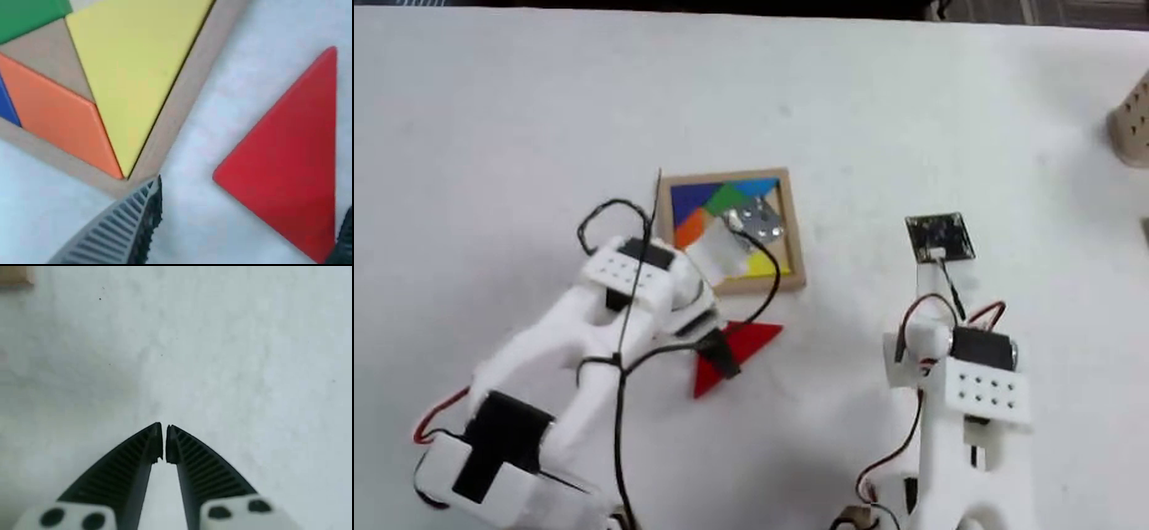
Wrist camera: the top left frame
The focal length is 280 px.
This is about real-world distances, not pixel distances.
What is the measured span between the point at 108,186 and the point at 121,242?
0.157 feet

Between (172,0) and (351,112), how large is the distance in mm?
84

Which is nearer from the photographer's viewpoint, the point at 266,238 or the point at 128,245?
the point at 128,245

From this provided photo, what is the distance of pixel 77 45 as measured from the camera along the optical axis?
0.391ft

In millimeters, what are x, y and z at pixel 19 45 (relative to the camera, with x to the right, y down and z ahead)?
(-68, -38, 124)

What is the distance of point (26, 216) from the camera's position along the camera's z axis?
0.485 feet

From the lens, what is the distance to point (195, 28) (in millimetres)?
111

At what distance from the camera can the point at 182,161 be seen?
0.129 meters

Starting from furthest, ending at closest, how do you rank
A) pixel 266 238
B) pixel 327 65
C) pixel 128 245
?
1. pixel 266 238
2. pixel 327 65
3. pixel 128 245

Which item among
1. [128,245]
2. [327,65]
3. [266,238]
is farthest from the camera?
[266,238]

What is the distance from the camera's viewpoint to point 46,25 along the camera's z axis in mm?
120

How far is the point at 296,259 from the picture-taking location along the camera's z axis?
0.428 feet

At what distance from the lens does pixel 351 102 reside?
113 millimetres

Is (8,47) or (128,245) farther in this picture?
(8,47)

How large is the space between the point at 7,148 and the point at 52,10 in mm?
71

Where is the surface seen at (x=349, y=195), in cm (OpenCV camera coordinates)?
(7.5, 2.8, 12.1)

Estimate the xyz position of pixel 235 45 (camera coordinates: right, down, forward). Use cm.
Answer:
(2.5, -3.5, 11.5)

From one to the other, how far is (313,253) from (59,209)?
0.125 metres

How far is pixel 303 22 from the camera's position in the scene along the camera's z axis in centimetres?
11.0

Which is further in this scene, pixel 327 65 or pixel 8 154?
pixel 8 154

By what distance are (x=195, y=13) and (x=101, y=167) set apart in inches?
3.06

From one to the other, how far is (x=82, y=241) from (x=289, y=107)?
9.1 centimetres

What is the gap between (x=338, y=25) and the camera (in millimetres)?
108
